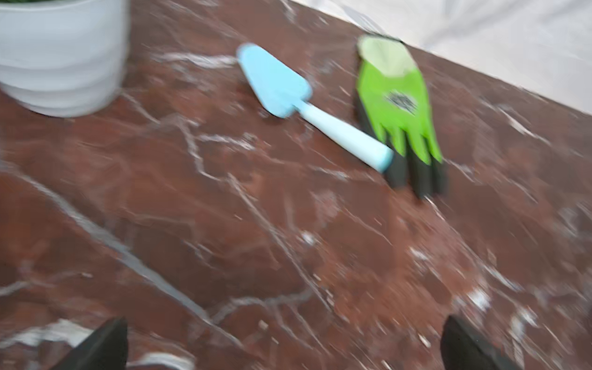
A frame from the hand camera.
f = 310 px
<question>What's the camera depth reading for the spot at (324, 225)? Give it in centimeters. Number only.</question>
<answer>30.3</answer>
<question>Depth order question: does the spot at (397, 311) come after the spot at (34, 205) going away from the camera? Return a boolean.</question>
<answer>true</answer>
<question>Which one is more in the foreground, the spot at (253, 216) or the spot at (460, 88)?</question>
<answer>spot at (253, 216)</answer>
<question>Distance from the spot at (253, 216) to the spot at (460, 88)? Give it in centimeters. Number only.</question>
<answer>39.8</answer>
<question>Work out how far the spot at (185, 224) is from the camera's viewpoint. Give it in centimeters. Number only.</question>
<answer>26.3</answer>
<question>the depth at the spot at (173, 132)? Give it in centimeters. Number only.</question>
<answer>30.1</answer>
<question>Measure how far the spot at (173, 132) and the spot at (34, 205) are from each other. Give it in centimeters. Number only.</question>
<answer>12.2</answer>
